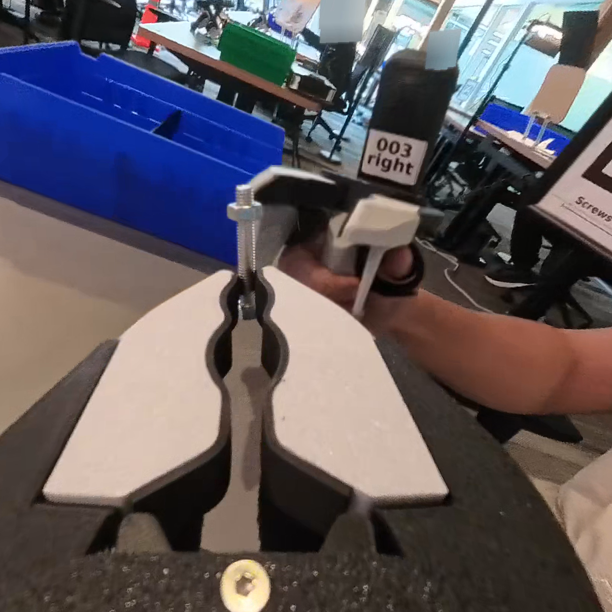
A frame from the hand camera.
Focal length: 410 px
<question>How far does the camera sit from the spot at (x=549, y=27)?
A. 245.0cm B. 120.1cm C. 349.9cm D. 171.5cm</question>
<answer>A</answer>
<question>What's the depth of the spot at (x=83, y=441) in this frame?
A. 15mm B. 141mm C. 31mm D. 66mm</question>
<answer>D</answer>
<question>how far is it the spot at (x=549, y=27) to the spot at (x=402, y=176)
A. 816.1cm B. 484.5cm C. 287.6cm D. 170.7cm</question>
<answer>C</answer>
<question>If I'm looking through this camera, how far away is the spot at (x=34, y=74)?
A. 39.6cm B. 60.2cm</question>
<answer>A</answer>
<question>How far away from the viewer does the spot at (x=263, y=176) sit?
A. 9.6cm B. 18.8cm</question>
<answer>B</answer>
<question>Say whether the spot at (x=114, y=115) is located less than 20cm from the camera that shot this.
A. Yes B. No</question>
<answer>B</answer>
